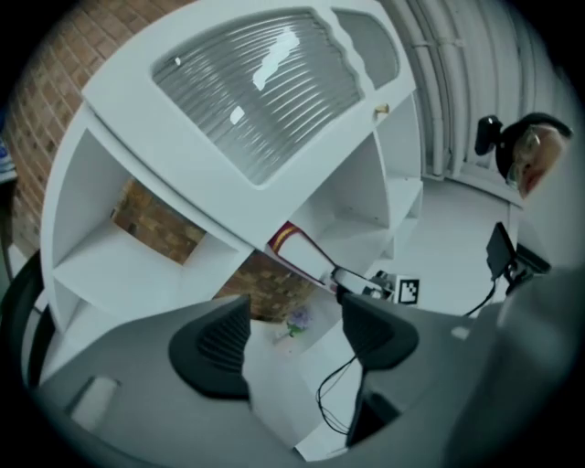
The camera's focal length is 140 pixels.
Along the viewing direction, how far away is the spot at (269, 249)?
approximately 21.6 cm
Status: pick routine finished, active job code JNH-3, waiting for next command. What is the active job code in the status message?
JNH-3
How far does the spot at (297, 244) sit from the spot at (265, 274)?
approximately 51.6 cm
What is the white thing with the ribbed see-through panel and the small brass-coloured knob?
It is a cabinet door with a ribbed glass panel.
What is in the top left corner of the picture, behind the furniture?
A brick wall
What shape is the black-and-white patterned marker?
Square
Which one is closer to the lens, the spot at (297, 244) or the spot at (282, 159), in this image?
the spot at (282, 159)
